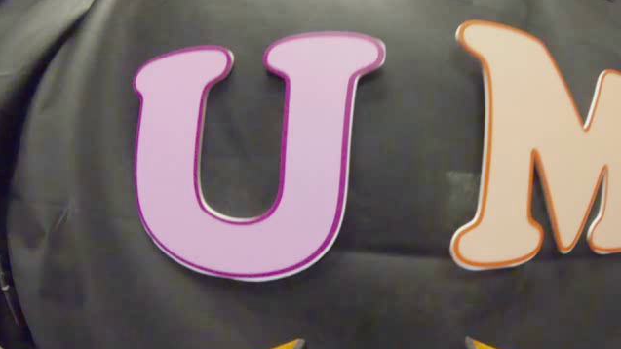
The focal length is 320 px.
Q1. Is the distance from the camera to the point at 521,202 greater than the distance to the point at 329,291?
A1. No

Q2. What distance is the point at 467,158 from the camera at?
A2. About 27.5 cm.

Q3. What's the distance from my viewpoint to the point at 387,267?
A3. It's roughly 28.8 cm from the lens.

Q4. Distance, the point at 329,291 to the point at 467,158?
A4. Estimated: 20.4 cm.

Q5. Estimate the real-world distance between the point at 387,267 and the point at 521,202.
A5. Somewhere around 14.9 cm.

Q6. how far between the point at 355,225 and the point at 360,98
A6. 13.7 cm or so.

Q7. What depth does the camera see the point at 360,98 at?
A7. Its depth is about 29.4 cm.

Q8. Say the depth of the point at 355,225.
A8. 29.2 cm from the camera.

